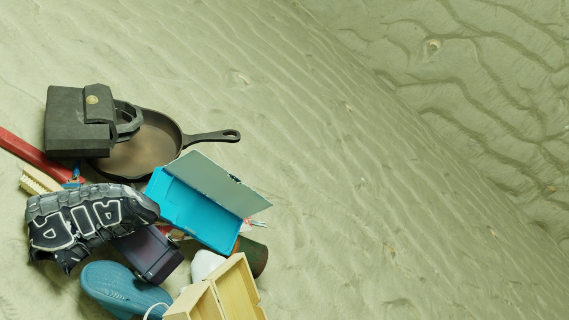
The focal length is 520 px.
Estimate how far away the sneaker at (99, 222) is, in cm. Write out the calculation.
Edge pixels: (29, 239), (160, 214)
Real size parallel to the image plane ≈ 23.1 cm
Size in the image = √((160 − 29)² + (239 − 214)²) = 133 px
Depth = focal length × real size / size in the image = 520 × 23.1 / 133 = 90.3 cm
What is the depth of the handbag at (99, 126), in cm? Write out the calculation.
Edge pixels: (43, 122), (143, 122)
Real size parallel to the image plane ≈ 20.8 cm
Size in the image = 143 − 43 = 100 px
Depth = focal length × real size / size in the image = 520 × 20.8 / 100 = 108.2 cm
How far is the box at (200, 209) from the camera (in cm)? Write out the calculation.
Edge pixels: (154, 171), (240, 232)
Real size parallel to the image plane ≈ 21.4 cm
Size in the image = √((240 − 154)² + (232 − 171)²) = 105 px
Depth = focal length × real size / size in the image = 520 × 21.4 / 105 = 106.0 cm
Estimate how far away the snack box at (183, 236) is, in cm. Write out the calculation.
Edge pixels: (159, 230), (253, 225)
Real size parallel to the image plane ≈ 21.0 cm
Size in the image = √((253 − 159)² + (230 − 225)²) = 94 px
Depth = focal length × real size / size in the image = 520 × 21.0 / 94 = 116.2 cm
